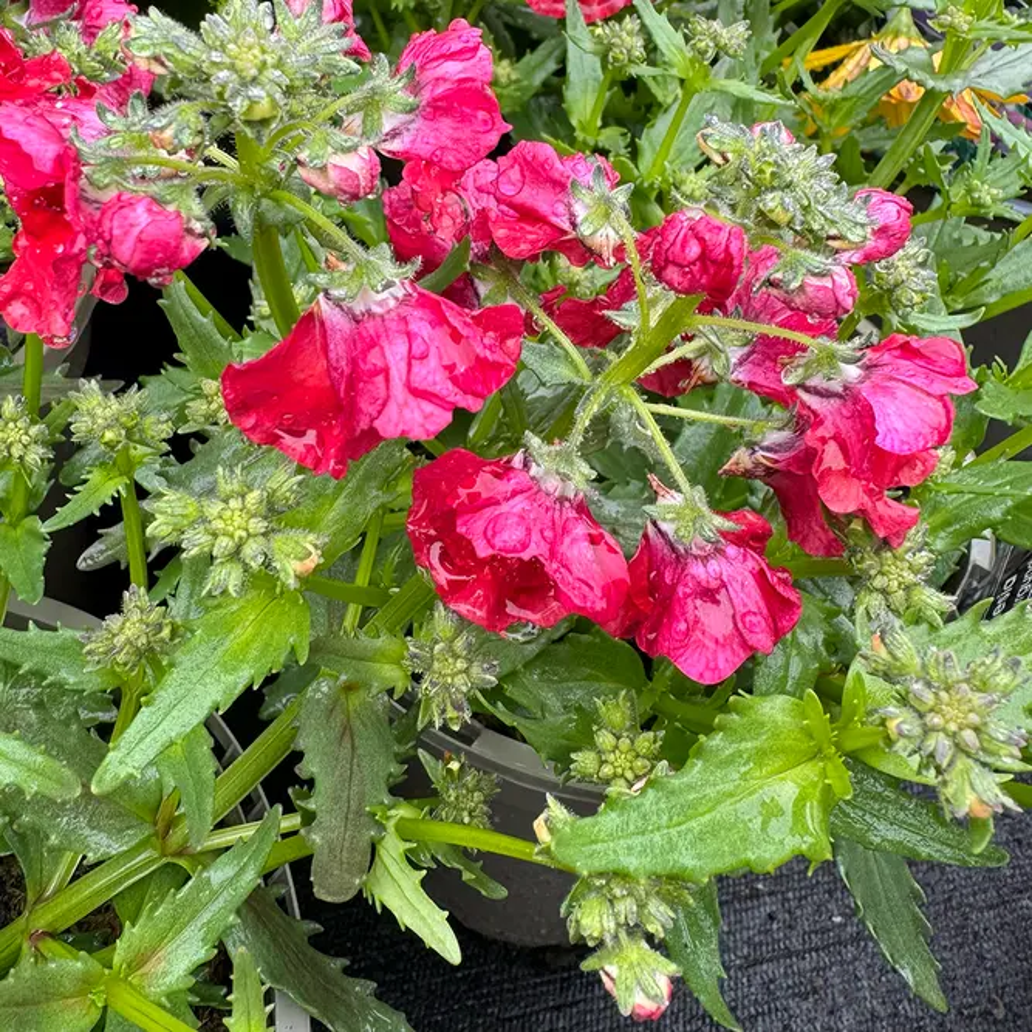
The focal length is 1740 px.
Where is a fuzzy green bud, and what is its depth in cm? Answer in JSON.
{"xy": [239, 528], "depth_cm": 20.1}
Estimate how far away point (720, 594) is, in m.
0.20
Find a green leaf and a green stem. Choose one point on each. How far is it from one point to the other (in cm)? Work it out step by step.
Green leaf: pixel (720, 803), depth ~ 19.8 cm
Green stem: pixel (469, 839), depth ~ 22.0 cm
Difference in the image plane ~ 3.0 cm
Depth difference = 22.0 - 19.8 = 2.2 cm
Total distance = sqrt(difference in the image plane**2 + depth difference**2) = sqrt(3.0**2 + 2.2**2) = 3.7 cm
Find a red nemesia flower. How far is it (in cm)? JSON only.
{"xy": [372, 375], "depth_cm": 18.3}
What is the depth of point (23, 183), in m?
0.18
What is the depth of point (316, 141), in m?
0.18
